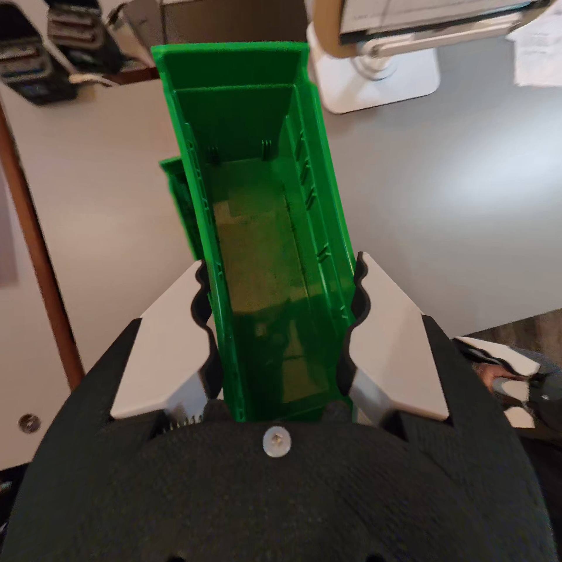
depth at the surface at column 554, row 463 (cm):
36.9
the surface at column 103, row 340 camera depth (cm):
41.1
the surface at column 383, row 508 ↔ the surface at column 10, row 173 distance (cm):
61.5
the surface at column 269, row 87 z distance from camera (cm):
18.4
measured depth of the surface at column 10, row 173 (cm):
38.7
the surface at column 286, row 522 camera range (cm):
4.0
